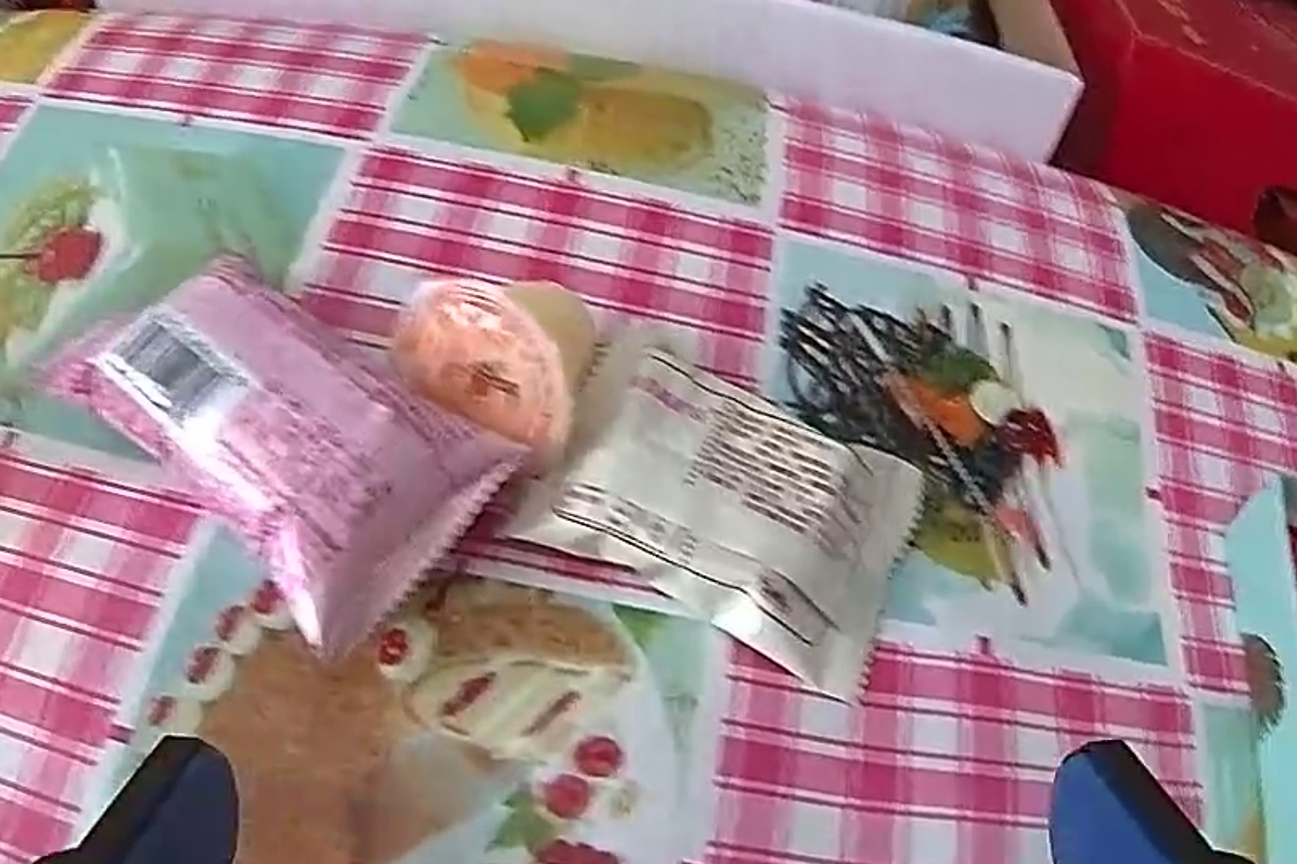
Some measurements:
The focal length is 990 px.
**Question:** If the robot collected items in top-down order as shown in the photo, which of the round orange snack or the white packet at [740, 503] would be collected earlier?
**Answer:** the round orange snack

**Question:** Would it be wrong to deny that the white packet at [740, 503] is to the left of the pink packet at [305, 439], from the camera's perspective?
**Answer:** no

